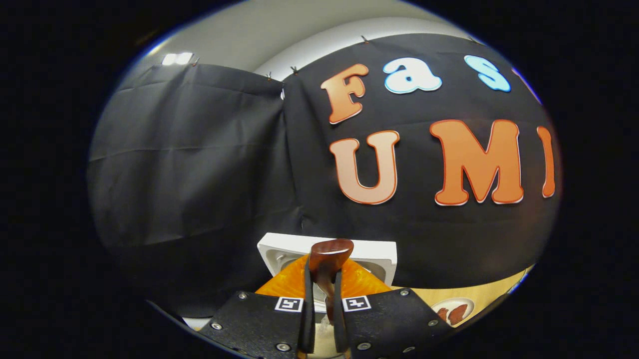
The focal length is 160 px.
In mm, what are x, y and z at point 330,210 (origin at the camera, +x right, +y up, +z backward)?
(53, -177, -867)

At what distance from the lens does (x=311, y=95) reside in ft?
2.795

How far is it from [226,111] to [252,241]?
2.810 feet

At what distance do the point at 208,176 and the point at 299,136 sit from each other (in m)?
0.619

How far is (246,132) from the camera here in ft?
2.748

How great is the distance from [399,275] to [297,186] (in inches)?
33.87

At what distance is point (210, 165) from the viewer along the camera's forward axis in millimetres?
637

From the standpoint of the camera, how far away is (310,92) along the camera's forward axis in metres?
0.855

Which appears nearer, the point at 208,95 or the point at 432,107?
the point at 432,107

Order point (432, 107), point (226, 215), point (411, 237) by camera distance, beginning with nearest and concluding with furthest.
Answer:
point (432, 107)
point (411, 237)
point (226, 215)

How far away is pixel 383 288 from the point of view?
7.6 centimetres

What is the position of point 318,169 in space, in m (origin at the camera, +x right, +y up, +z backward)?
(-0.014, 0.082, -0.900)

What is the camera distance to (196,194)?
0.552m

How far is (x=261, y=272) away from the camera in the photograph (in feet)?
2.422

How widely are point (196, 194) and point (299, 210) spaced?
2.293 feet

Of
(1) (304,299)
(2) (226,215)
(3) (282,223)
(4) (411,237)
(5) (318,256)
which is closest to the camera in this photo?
(1) (304,299)

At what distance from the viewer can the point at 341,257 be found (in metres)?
0.096

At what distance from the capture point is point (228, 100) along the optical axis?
0.731 m

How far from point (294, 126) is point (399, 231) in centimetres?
93.1

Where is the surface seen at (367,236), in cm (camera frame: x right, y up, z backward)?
(20.7, -27.7, -65.8)

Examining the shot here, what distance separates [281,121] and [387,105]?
0.814m

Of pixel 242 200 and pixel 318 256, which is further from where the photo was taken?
pixel 242 200
